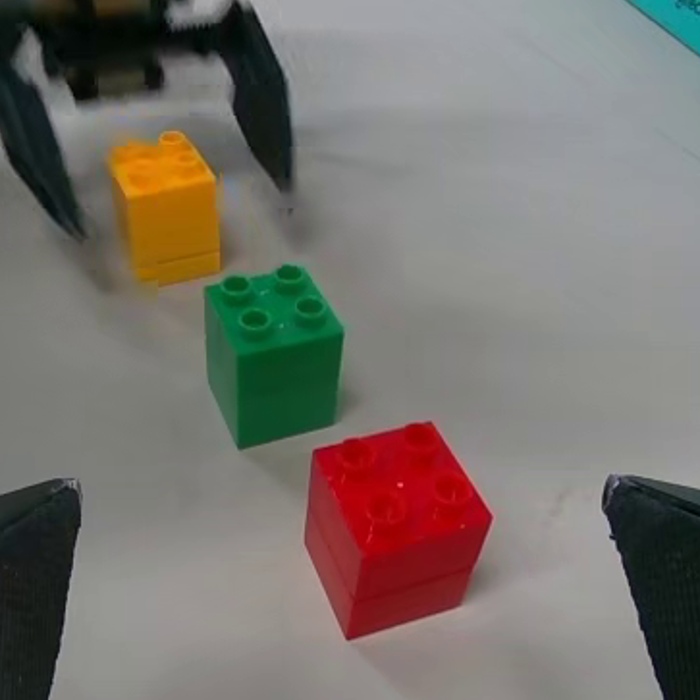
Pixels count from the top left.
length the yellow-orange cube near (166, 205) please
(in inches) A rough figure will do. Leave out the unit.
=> 2
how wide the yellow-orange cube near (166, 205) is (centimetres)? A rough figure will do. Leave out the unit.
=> 3
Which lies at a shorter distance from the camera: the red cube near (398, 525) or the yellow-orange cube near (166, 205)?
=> red cube
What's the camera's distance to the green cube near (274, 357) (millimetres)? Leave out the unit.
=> 195
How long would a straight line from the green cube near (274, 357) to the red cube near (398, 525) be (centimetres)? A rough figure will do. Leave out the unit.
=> 6
